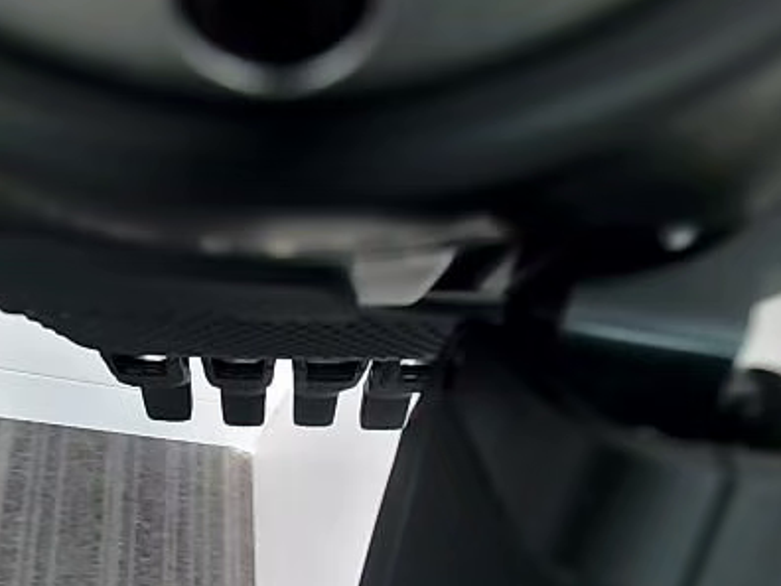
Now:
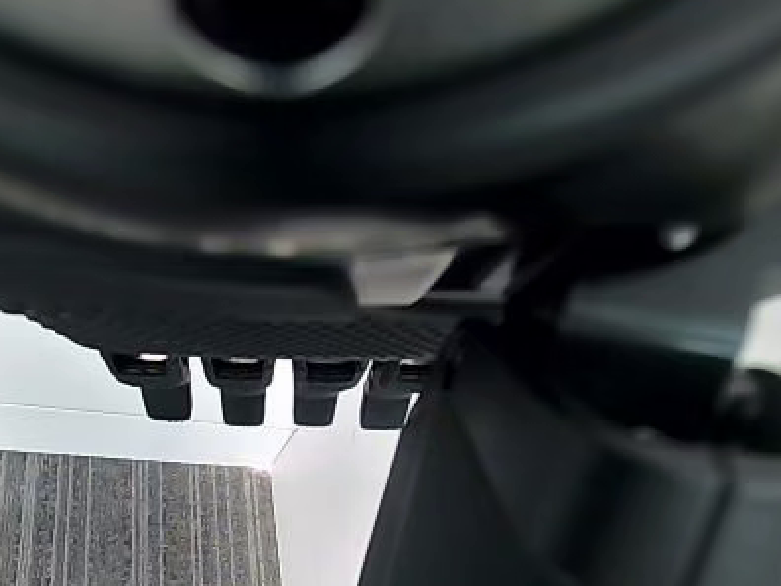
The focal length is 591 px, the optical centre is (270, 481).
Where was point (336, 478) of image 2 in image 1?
[313, 462]
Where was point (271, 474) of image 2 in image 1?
[253, 456]
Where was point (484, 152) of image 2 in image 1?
on the gripper
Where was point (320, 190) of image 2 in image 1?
on the gripper
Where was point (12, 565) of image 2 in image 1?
out of view
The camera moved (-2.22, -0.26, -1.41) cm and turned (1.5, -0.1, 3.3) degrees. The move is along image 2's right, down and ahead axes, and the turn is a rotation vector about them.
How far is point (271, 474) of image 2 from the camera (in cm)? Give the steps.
Match in image 1: (253, 456)
Lens distortion: small
Without the rotation = (253, 456) rotated by (-1.5, 0.1, -3.3) degrees = (253, 472)
Shift in x = 253 − 271 = -18 px
Pixels from centre = 253 − 270 = -17 px
Depth = (focal length × move right − pixels from centre × move ahead) / shift = (591 × (-2.22) − (-17) × (-1.41)) / (-18) = (-1312.02 − 23.97) / (-18) = -1335.99 / (-18) = 74.2 cm
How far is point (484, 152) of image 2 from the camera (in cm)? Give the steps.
Match in image 1: it moves with the camera, so can't triangulate
Estimated depth ≈ 4.6 cm
